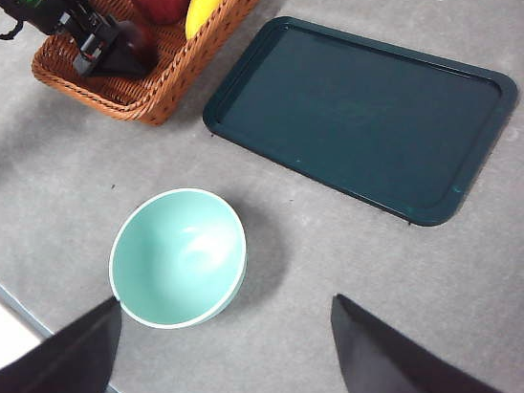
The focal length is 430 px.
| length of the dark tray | 26.7 cm |
